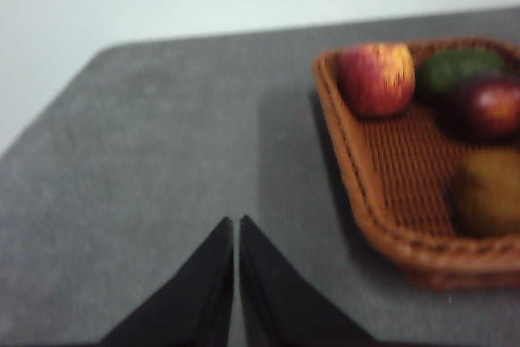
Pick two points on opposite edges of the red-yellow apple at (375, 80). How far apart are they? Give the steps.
Physical size ≈ 7.1 cm
Endpoints: (373, 42), (378, 117)
Size in pixels = √((378 − 373)² + (117 − 42)²) = 75 px
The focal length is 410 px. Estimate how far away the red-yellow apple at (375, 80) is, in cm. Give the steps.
Depth = focal length × physical size / size in pixels = 410 × 7.1 / 75 = 38.8 cm
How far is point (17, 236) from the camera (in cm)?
33.5
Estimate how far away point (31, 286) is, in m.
0.289
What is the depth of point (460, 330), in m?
0.230
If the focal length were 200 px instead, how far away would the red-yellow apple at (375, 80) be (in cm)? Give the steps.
Depth = focal length × physical size / size in pixels = 200 × 7.1 / 75 = 18.9 cm
